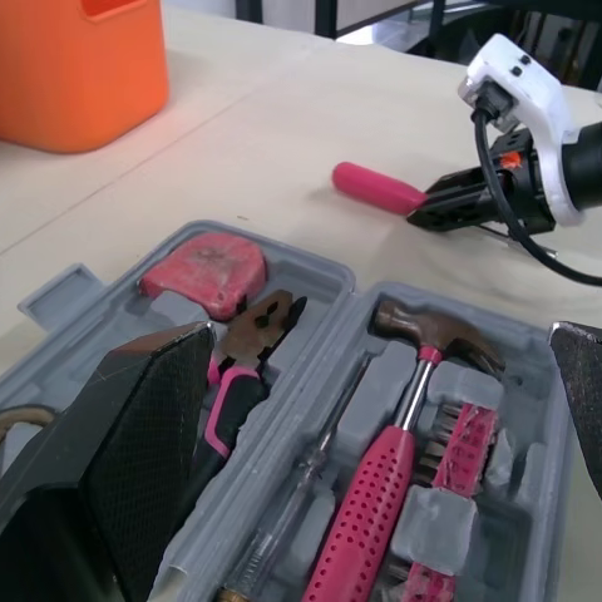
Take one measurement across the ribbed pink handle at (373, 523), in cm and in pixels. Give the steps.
Real size ≈ 2.2 cm
Edges: (340, 510), (392, 531)
Size in the image = √((392 − 340)² + (531 − 510)²) = 56 px
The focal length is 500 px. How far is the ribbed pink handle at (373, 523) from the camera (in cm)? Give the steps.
Distance = focal length × real size ÷ size in the image = 500 × 2.2 ÷ 56 = 19.6 cm
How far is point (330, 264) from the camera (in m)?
0.30
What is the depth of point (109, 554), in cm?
6.1
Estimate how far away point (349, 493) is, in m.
0.20
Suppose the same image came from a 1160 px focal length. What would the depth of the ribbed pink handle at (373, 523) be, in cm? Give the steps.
Distance = focal length × real size ÷ size in the image = 1160 × 2.2 ÷ 56 = 45.6 cm
